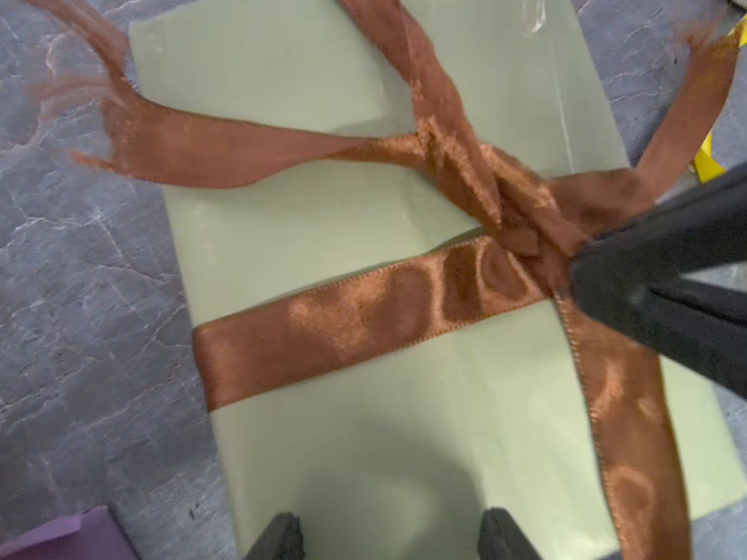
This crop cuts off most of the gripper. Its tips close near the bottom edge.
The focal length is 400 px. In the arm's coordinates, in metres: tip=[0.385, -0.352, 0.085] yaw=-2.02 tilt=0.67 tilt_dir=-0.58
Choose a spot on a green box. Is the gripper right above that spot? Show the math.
Green box: at (363, 441)
Going straight down, the gripper lands at: (382, 534)
Offset right in the image: about -0.006 m
Offset up in the image: about 0.021 m
Image right, in the arm's axes = (cos(yaw), sin(yaw)) = (cos(-2.02), sin(-2.02)) = (-0.434, -0.901)
Image up, in the arm's axes = (-sin(yaw), cos(yaw)) = (0.901, -0.434)
Move = offset right * image right + offset up * image up = -0.006 * (-0.434, -0.901) + 0.021 * (0.901, -0.434) = (0.022, -0.004) m
New position = tip + move = (0.385, -0.352) + (0.022, -0.004) = (0.407, -0.356) m
Length of the move = sqrt(0.022^2 + (-0.004)^2) = 0.022 m
Lined up (within 0.02 m)? 0.022 >= 0.02, so no
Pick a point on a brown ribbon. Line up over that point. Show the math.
Brown ribbon: at (363, 317)
Going straight down, the gripper lands at: (382, 534)
Offset right in the image: about -0.006 m
Offset up in the image: about 0.049 m
Image right, in the arm's axes = (cos(yaw), sin(yaw)) = (cos(-2.02), sin(-2.02)) = (-0.434, -0.901)
Image up, in the arm's axes = (-sin(yaw), cos(yaw)) = (0.901, -0.434)
Move = offset right * image right + offset up * image up = -0.006 * (-0.434, -0.901) + 0.049 * (0.901, -0.434) = (0.047, -0.016) m
New position = tip + move = (0.385, -0.352) + (0.047, -0.016) = (0.432, -0.368) m
Length of the move = sqrt(0.047^2 + (-0.016)^2) = 0.050 m
Lined up before the move (within 0.02 m)? 0.050 >= 0.02, so no
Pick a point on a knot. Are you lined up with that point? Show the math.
Knot: at (516, 220)
Going straight down, the gripper lands at: (382, 534)
Offset right in the image: about 0.034 m
Offset up in the image: about 0.073 m
Image right, in the arm's axes = (cos(yaw), sin(yaw)) = (cos(-2.02), sin(-2.02)) = (-0.434, -0.901)
Image up, in the arm's axes = (-sin(yaw), cos(yaw)) = (0.901, -0.434)
Move = offset right * image right + offset up * image up = 0.034 * (-0.434, -0.901) + 0.073 * (0.901, -0.434) = (0.051, -0.062) m
New position = tip + move = (0.385, -0.352) + (0.051, -0.062) = (0.436, -0.414) m
Length of the move = sqrt(0.051^2 + (-0.062)^2) = 0.080 m
Lined up (within 0.02 m)? 0.080 >= 0.02, so no
